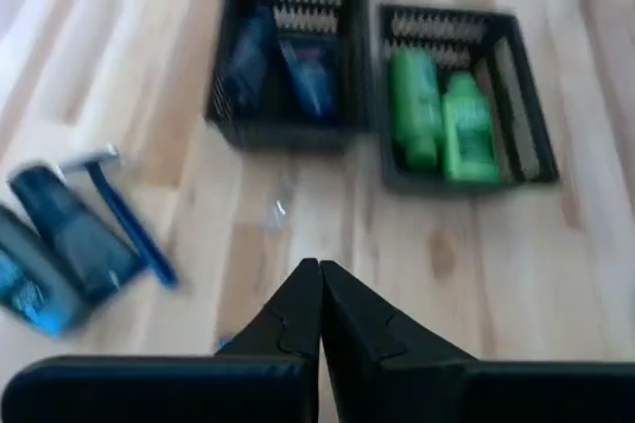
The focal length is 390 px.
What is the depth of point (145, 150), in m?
0.294
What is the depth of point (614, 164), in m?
0.317
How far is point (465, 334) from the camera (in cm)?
25.7
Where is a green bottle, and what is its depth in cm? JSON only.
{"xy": [416, 96], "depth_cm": 29.5}
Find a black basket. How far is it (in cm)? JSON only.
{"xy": [323, 19], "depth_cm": 33.3}
